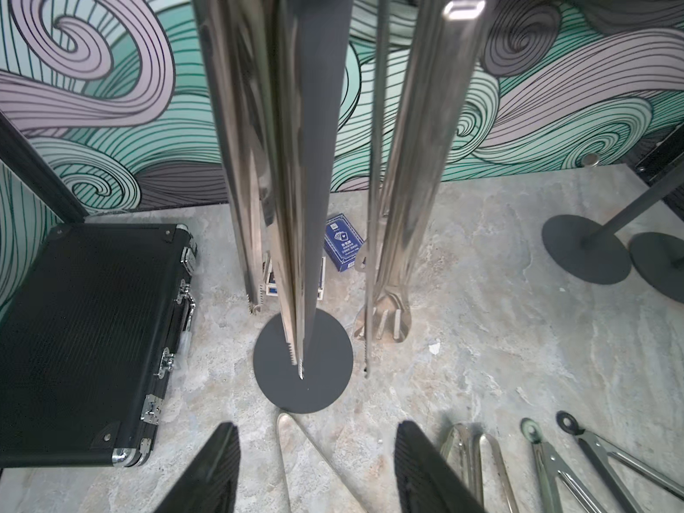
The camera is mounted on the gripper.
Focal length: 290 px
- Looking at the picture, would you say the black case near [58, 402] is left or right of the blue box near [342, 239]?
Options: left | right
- left
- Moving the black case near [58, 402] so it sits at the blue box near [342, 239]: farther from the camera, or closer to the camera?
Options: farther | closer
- farther
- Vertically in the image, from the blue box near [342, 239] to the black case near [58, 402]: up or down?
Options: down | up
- down
